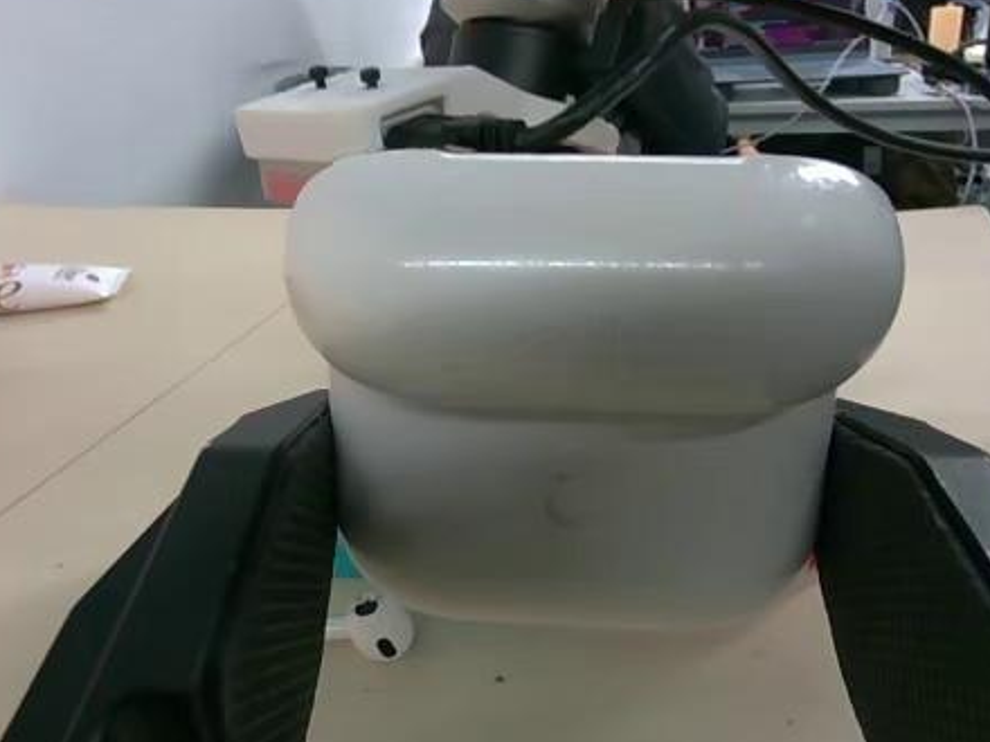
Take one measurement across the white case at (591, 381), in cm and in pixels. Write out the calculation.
Actual size: about 4.8 cm
Opposite edges: (587, 625), (596, 155)
Size in the image = sqrt((596 - 587)^2 + (625 - 155)^2) = 470 px
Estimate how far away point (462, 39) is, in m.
0.294
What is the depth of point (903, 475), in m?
0.076
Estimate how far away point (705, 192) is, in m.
0.077
